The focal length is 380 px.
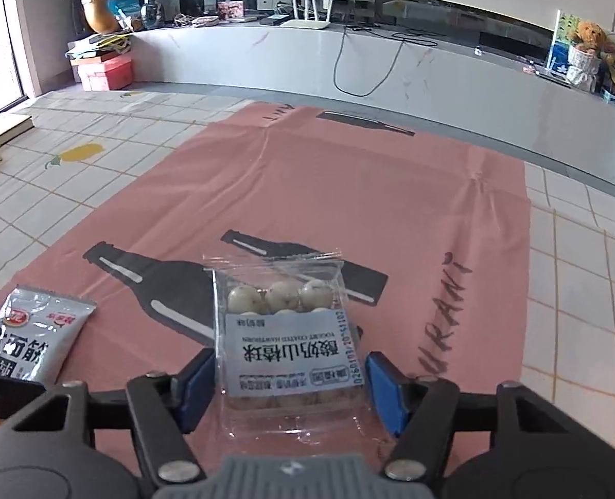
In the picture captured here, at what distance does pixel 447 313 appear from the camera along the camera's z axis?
18.6 cm

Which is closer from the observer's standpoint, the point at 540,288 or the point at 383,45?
the point at 540,288

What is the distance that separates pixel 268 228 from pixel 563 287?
0.188 metres

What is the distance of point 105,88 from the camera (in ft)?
5.755

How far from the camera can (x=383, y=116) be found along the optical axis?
4.627 ft

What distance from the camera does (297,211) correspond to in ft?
0.809

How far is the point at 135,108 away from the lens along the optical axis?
0.408 m

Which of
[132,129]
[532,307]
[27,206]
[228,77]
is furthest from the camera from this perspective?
[228,77]

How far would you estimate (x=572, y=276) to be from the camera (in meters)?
0.207

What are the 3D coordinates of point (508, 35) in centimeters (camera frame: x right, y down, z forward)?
(85.0, -91.4, 128.5)

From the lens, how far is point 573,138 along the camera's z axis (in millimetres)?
1179

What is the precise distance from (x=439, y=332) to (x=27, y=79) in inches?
112.33

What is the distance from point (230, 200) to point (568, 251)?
9.39 inches

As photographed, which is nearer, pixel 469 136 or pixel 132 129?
pixel 132 129

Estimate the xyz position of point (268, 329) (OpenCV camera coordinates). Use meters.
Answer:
(-0.015, 0.031, 0.145)

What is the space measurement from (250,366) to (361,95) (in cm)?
150.8

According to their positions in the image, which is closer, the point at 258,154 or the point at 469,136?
the point at 258,154

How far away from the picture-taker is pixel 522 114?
122.9 centimetres

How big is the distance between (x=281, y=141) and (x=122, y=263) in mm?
175

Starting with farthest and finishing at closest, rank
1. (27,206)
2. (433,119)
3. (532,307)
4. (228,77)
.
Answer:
(228,77), (433,119), (27,206), (532,307)

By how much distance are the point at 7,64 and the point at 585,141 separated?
325.9 centimetres

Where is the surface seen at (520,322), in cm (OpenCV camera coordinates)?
(11.4, 3.7, 18.1)

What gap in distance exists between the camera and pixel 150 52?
1.718 meters
